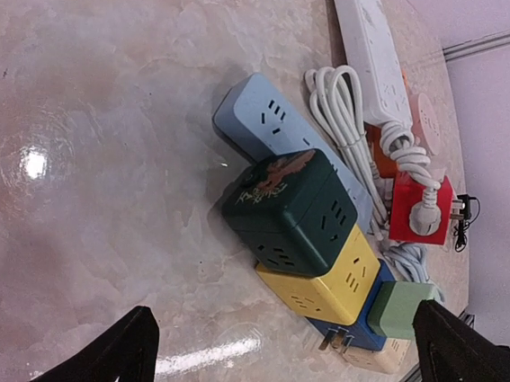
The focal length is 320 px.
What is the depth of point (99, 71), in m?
0.163
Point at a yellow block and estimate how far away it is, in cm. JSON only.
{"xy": [332, 297], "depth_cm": 19.2}
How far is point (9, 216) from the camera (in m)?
0.119
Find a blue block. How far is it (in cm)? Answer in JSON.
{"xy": [364, 339], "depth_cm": 22.2}
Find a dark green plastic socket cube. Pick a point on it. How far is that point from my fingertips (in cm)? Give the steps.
Where the fingertips would meet: at (284, 324), depth ≈ 9.4 cm
Dark green plastic socket cube: at (290, 208), depth ≈ 16.1 cm
Forward = object depth − fingertip depth = 16.1 − 9.4 = 6.7 cm
Right of the fingertips ≈ 0.4 cm
Down from the fingertips ≈ -2.9 cm
Straight-line distance = √(forward² + right² + down²) = √(6.7² + 0.4² + (-2.9)²) = 7.3 cm
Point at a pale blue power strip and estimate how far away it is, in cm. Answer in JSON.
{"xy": [255, 116], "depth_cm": 20.7}
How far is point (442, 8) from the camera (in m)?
0.615
